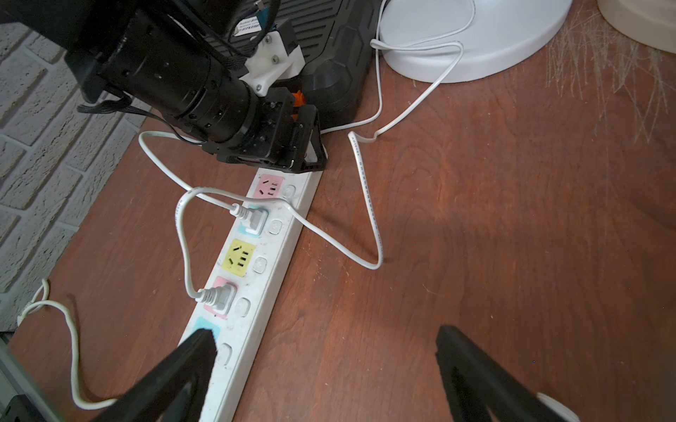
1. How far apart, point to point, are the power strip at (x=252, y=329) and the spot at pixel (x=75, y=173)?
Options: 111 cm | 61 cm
61 cm
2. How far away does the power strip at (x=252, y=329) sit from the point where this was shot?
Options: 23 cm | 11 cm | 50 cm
23 cm
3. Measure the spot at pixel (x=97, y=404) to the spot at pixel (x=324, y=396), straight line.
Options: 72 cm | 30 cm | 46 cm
30 cm
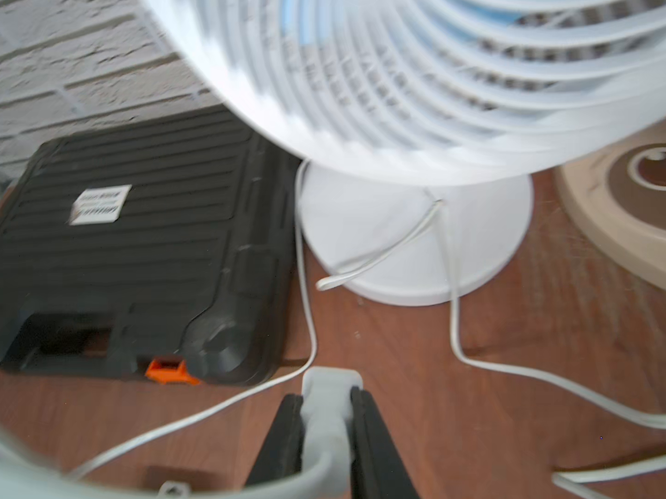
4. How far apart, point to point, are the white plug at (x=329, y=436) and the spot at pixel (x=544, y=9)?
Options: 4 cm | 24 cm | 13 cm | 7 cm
13 cm
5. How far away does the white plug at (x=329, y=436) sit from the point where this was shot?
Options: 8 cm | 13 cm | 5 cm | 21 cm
8 cm
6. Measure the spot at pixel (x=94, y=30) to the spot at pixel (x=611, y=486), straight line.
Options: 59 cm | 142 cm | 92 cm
59 cm
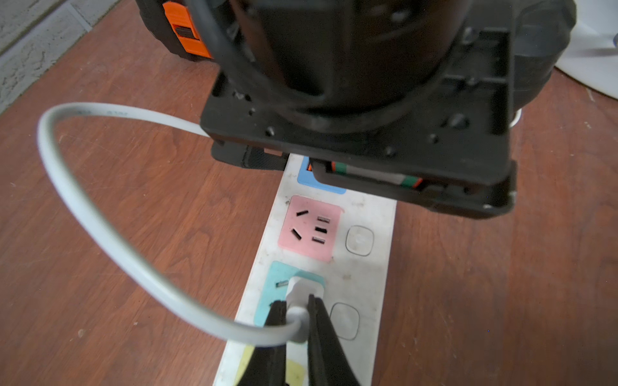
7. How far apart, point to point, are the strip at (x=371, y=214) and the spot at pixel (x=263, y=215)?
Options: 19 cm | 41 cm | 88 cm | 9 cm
9 cm
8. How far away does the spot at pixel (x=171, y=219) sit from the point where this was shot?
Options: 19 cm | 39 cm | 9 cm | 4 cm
19 cm
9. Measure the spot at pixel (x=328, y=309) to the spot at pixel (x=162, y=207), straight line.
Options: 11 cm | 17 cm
17 cm
